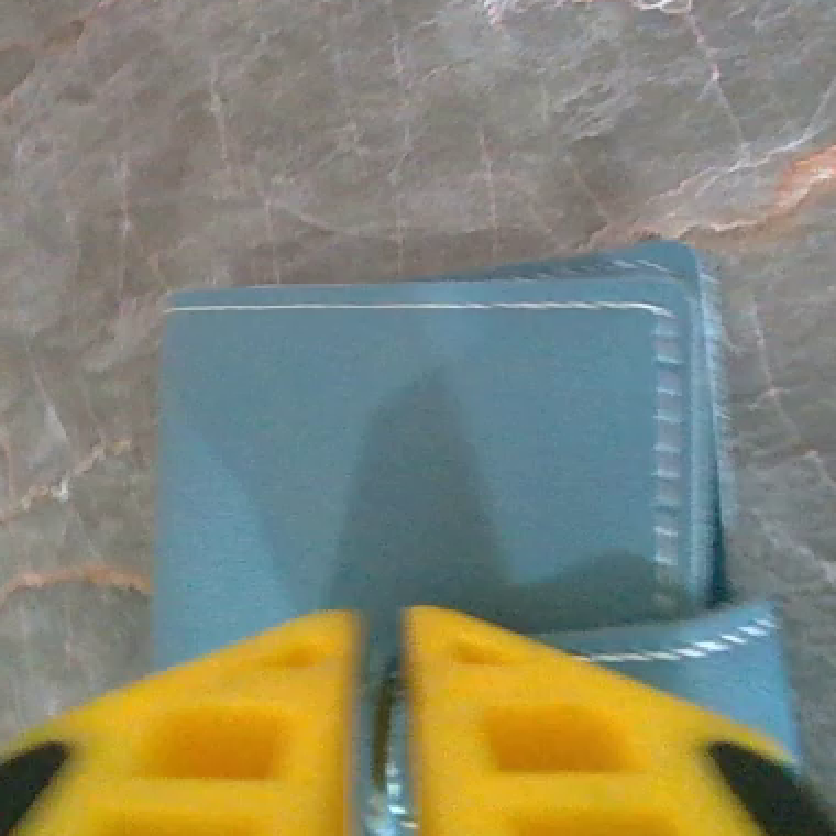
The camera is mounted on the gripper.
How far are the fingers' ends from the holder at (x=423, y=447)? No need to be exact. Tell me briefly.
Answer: I'd put it at 2 cm.
